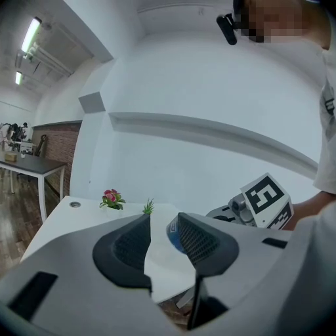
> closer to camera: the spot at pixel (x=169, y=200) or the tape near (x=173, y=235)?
The tape near (x=173, y=235)
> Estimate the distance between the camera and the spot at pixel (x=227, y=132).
Roughly 30.0 inches
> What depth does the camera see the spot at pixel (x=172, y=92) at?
Roughly 28.6 inches
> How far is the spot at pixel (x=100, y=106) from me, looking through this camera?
Roughly 31.3 inches
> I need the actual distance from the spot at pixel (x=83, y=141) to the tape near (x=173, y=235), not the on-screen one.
Roughly 49.1 inches
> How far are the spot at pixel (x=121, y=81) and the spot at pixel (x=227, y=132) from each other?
Roughly 48.4 inches
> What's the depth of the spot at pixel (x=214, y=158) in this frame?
Roughly 31.4 inches
